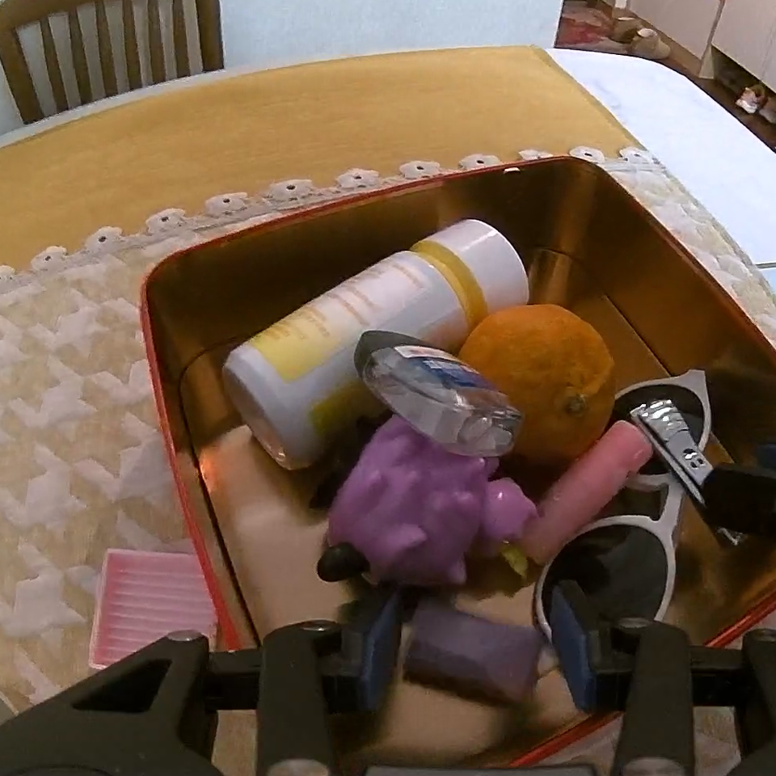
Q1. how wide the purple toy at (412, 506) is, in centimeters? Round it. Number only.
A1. 4

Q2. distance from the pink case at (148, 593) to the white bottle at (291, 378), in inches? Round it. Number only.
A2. 4

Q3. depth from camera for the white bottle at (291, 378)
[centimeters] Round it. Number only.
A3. 17

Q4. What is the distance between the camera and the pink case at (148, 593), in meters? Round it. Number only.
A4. 0.18

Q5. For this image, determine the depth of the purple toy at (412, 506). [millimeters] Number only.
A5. 154

